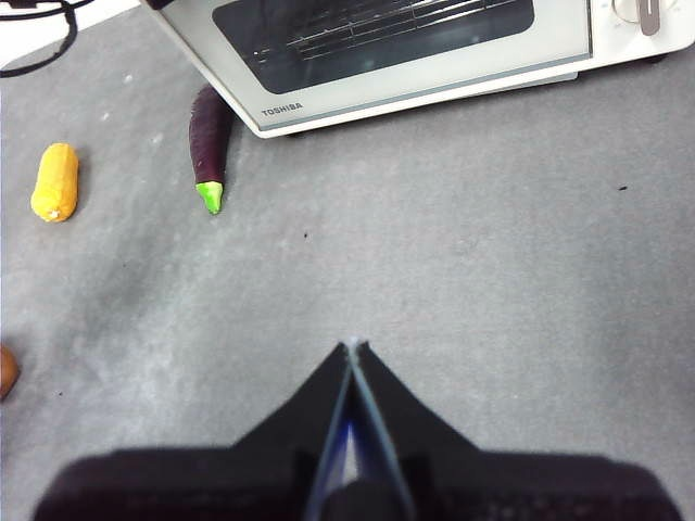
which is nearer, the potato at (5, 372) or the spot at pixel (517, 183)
spot at pixel (517, 183)
